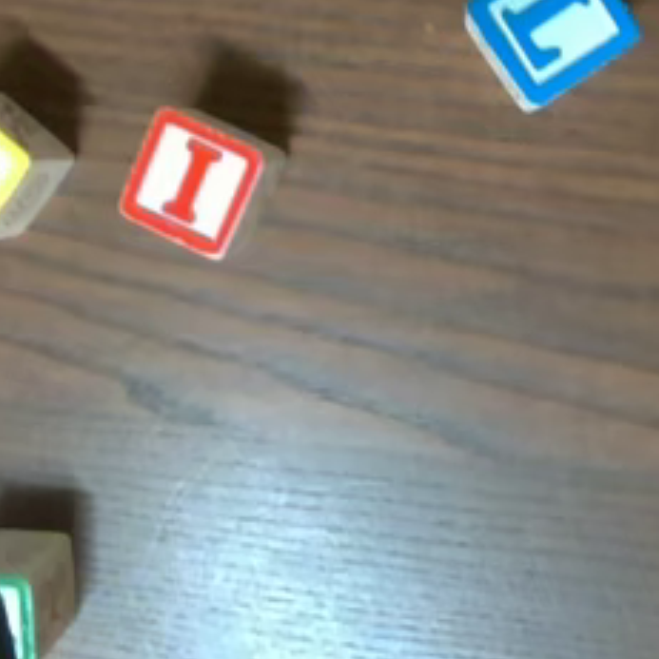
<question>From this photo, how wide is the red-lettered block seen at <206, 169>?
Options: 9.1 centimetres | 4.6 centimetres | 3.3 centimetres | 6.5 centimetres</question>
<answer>3.3 centimetres</answer>
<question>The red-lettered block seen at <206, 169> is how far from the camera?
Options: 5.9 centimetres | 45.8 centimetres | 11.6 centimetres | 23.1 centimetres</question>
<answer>23.1 centimetres</answer>
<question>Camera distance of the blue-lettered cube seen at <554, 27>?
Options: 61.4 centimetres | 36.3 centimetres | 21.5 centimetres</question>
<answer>21.5 centimetres</answer>
